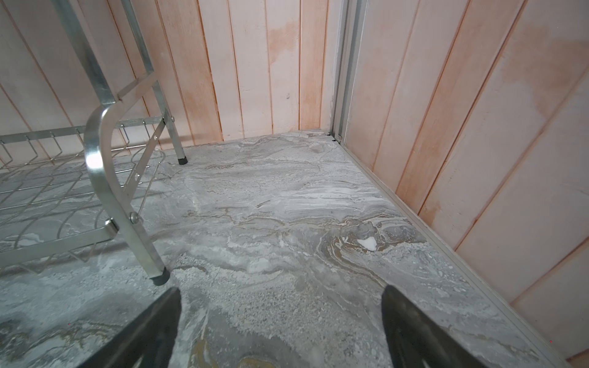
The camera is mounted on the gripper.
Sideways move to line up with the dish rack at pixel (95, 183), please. 14.2 cm to the left, more or less.
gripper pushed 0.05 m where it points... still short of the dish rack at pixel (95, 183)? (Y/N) Y
